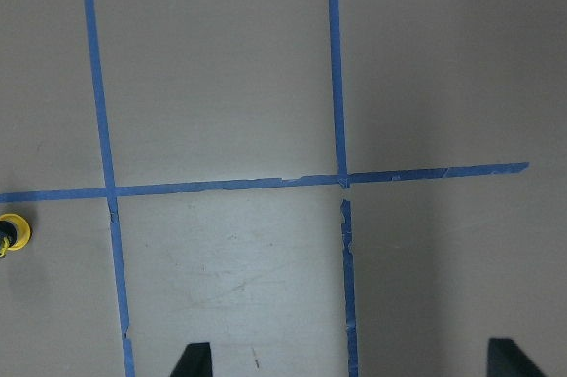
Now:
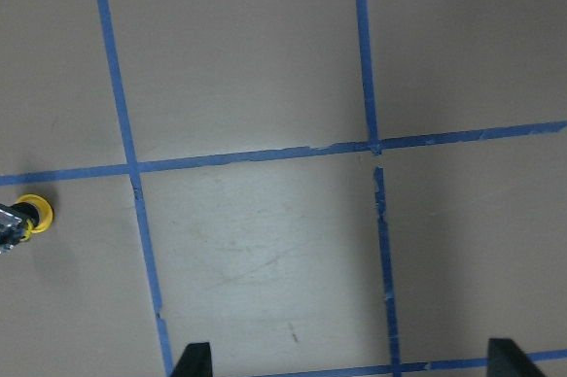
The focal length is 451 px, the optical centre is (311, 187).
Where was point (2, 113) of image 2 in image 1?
out of view
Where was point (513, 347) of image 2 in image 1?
on the gripper
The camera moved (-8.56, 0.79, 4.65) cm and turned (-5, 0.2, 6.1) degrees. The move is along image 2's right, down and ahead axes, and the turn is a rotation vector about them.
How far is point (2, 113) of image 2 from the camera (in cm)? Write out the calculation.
Match in image 1: out of view, so can't triangulate
Depth by eye ≈ 41.3 cm
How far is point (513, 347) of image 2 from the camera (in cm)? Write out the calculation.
Match in image 1: it moves with the camera, so can't triangulate
Depth by eye ≈ 13.6 cm
